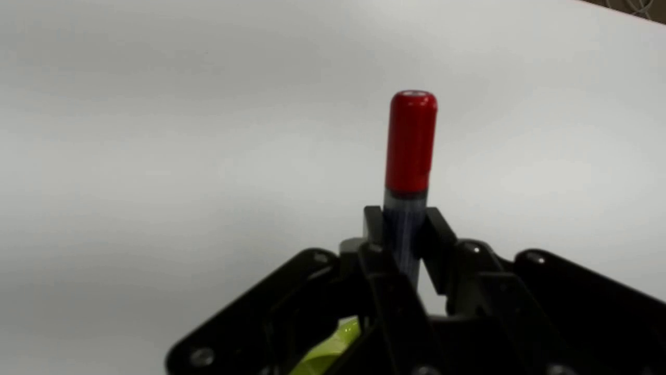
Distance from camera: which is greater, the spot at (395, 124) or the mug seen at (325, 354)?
The mug seen at (325, 354).

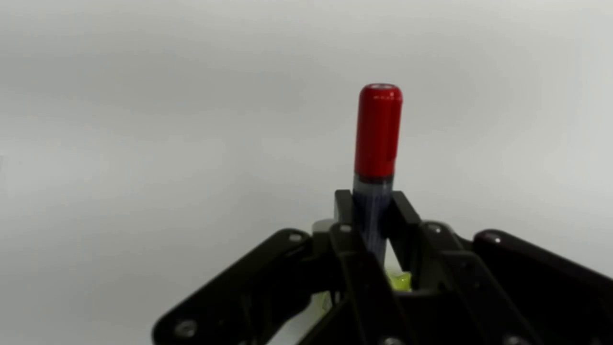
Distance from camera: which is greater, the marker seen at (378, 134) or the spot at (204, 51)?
The spot at (204, 51).

